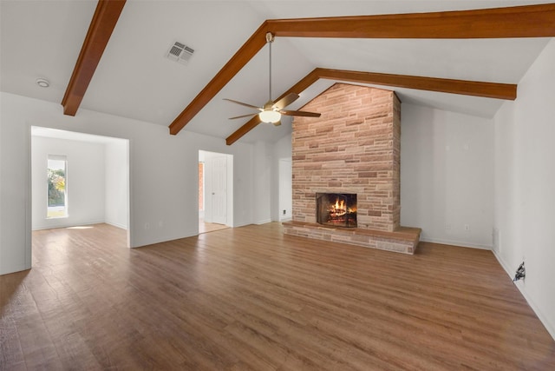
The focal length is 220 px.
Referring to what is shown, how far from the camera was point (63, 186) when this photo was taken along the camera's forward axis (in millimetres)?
6633

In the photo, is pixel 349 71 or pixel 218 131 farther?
pixel 218 131

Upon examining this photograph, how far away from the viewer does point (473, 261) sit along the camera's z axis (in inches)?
144

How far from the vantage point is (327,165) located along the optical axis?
17.3ft

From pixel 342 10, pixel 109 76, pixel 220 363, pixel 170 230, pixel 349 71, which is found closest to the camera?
pixel 220 363

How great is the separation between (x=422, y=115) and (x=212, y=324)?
5524 mm

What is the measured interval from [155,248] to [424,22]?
5323 mm

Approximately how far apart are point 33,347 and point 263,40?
167 inches

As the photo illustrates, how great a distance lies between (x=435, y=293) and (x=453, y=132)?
11.6 feet

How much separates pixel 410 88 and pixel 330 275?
3228mm

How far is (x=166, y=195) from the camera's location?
5.11 meters

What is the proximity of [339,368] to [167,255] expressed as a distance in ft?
11.5

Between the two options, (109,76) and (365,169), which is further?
(365,169)

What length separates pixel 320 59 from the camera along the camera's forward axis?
13.3 feet

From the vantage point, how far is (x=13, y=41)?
2568 mm

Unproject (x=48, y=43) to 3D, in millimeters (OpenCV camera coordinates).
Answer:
(-2767, -1722, 2695)

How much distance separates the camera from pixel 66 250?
4.32 meters

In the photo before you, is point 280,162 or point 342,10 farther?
point 280,162

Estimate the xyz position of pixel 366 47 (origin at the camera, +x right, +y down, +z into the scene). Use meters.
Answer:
(1.20, -1.87, 3.01)

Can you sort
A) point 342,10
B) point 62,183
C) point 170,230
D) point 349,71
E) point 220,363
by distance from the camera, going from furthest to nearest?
point 62,183
point 170,230
point 349,71
point 342,10
point 220,363

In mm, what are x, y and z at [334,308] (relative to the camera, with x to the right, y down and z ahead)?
(593, 1276, 2322)

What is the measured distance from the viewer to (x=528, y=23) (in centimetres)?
178

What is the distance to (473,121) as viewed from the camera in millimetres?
4414
